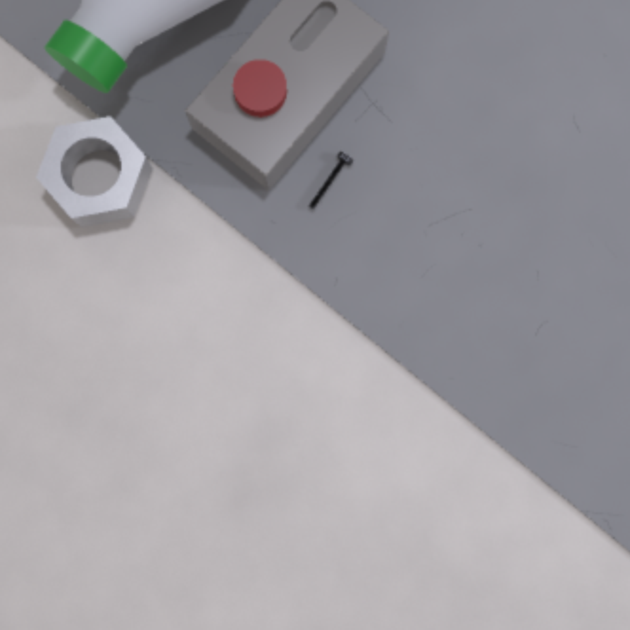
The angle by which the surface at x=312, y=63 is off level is 0°.
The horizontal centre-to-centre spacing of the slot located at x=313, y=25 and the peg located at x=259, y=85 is 35 millimeters.
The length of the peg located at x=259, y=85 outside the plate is 9 millimeters.
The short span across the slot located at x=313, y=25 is 9 millimeters.
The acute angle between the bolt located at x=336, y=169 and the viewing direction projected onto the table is 33°.
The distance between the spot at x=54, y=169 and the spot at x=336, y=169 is 115 millimeters.
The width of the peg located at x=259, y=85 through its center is 21 millimeters.
